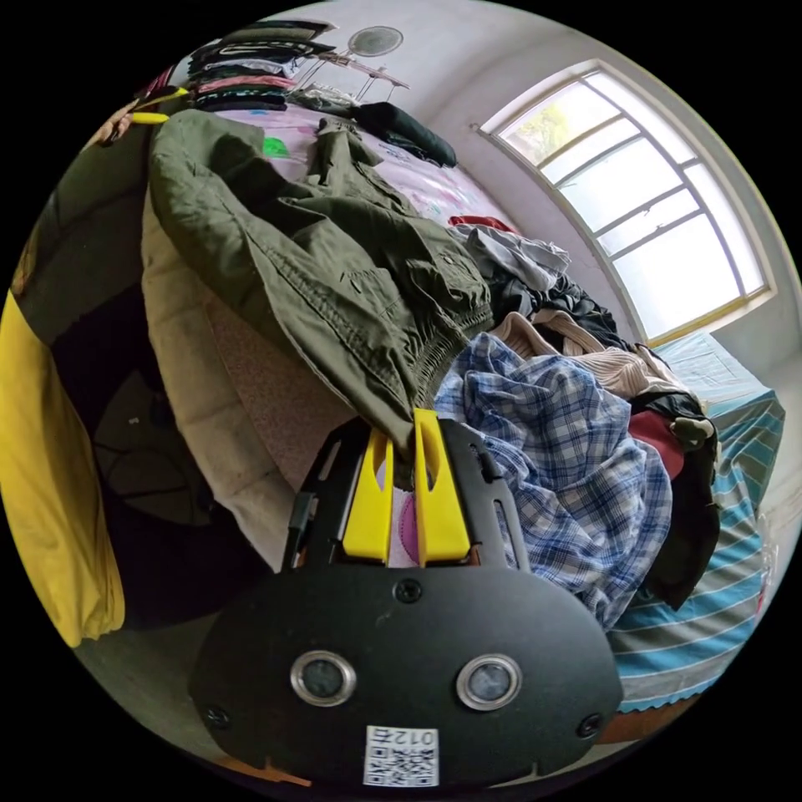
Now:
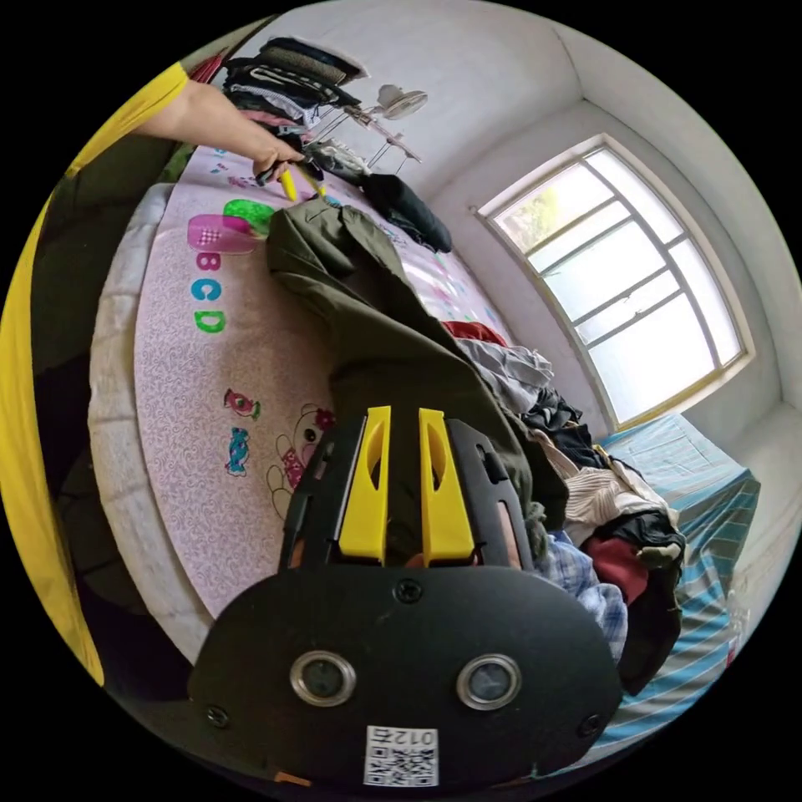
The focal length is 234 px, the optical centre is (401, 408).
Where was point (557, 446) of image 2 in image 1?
[581, 326]
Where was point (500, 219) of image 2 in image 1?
[506, 135]
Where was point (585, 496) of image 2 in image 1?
[612, 369]
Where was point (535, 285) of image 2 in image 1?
[551, 196]
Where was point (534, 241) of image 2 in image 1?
[545, 154]
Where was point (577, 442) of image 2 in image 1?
[602, 327]
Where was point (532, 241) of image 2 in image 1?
[543, 154]
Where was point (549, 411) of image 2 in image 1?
[571, 298]
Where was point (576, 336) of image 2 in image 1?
[599, 247]
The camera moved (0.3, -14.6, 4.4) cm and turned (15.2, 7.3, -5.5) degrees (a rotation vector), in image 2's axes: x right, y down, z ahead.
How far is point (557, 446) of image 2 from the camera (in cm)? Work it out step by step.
In image 1: (581, 326)
Lens distortion: too large to triangulate
Estimated depth ≈ 64.2 cm
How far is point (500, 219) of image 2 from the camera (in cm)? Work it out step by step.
In image 1: (506, 135)
Lens distortion: too large to triangulate
Estimated depth ≈ 183.5 cm
